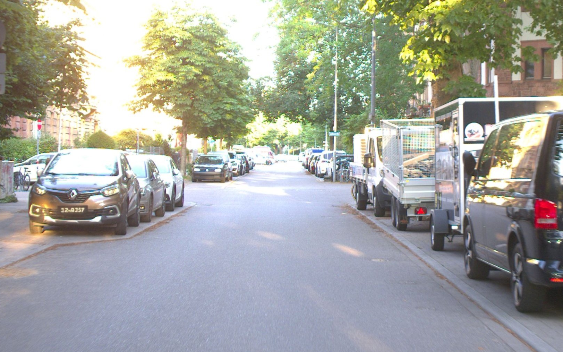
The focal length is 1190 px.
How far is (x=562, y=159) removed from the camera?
34.9 ft

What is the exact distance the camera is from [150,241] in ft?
66.6

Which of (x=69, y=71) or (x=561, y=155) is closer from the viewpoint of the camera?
(x=561, y=155)

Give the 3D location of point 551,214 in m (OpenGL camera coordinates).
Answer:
(2.43, -0.35, -10.68)

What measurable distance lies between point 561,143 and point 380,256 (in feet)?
23.1

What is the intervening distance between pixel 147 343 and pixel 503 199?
473 centimetres

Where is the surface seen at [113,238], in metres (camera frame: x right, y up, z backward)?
(-2.97, -1.10, -21.03)

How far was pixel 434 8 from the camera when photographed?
95.4 ft

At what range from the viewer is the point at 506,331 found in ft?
34.7

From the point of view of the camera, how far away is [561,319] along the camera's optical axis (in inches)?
432

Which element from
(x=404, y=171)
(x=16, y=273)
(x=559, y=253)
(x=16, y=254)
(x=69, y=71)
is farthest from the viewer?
(x=69, y=71)

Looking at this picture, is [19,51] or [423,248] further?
[19,51]

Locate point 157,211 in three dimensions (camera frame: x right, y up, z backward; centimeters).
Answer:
(-270, -77, -2585)

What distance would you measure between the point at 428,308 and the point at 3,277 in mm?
5740

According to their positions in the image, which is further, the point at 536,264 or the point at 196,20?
the point at 196,20

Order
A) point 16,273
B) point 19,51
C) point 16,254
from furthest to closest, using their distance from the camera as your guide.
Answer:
1. point 19,51
2. point 16,254
3. point 16,273

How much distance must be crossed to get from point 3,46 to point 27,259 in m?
4.21

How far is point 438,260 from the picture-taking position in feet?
55.4

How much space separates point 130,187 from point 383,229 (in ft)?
18.3

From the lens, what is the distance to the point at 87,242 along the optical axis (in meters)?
20.1

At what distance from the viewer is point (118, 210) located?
2105 centimetres

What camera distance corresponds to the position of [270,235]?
21647 mm

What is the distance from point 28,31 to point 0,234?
364cm
